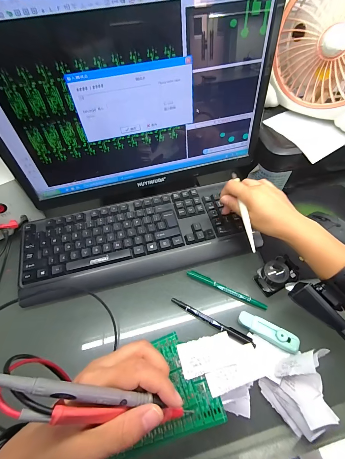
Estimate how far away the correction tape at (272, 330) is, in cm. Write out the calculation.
Opposite edges: (238, 316), (299, 348)
Real span across the line of sight ≈ 10.3 cm
Span in the image = √((299 - 238)² + (348 - 316)²) = 69 px
Focal length ≈ 220 px
Depth = focal length × real span / span in the image = 220 × 10.3 / 69 = 32.8 cm
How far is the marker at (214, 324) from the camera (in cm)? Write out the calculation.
Opposite edges: (171, 301), (255, 345)
Real span across the line of sight ≈ 14.9 cm
Span in the image = √((255 - 171)² + (345 - 301)²) = 95 px
Depth = focal length × real span / span in the image = 220 × 14.9 / 95 = 34.5 cm
